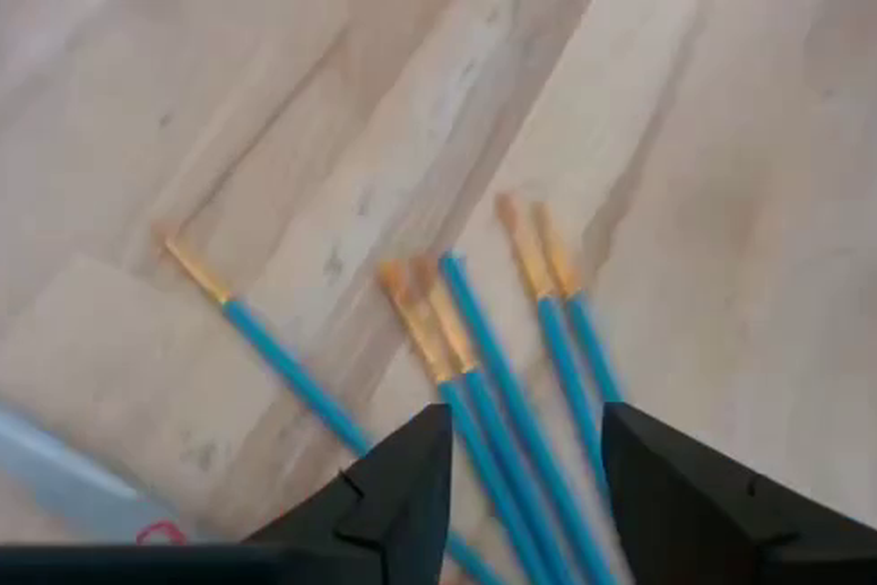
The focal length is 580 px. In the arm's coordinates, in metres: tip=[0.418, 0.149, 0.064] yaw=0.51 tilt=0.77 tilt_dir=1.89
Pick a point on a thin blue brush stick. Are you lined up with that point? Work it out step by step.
Thin blue brush stick: pixel (512, 386)
Where the gripper would land if lowered straight down: (465, 475)
Gap right in the picture ≈ 0.014 m
Gap up in the picture ≈ 0.027 m
Picture right, in the arm's axes = (cos(yaw), sin(yaw)) = (cos(0.51), sin(0.51)) = (0.873, 0.488)
Picture up, in the arm's axes = (-sin(yaw), cos(yaw)) = (-0.488, 0.873)
Move = gap right × picture right + gap up × picture up = 0.014 × (0.873, 0.488) + 0.027 × (-0.488, 0.873) = (-0.001, 0.030) m
New position = tip + move = (0.418, 0.149) + (-0.001, 0.030) = (0.417, 0.179) m
Distance to move = √((-0.001)² + 0.030²) = 0.030 m
Lined up (within 0.02 m)? 0.030 ≥ 0.02, so no
